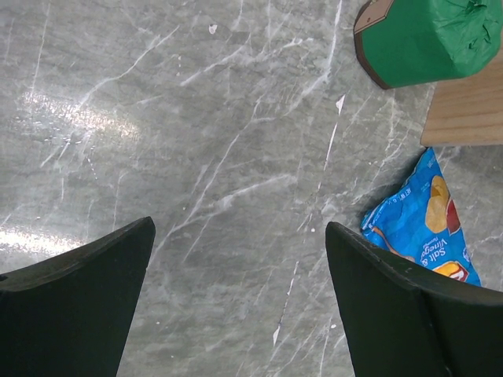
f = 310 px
Question: If the green-wrapped paper towel roll at pixel (411, 42) must leave the photo by the nearest side, which way does it travel, right or left?
Answer: right

Question: Would swinging the camera right bring the blue chip bag at pixel (414, 224) closer to the middle of the image?
Answer: yes

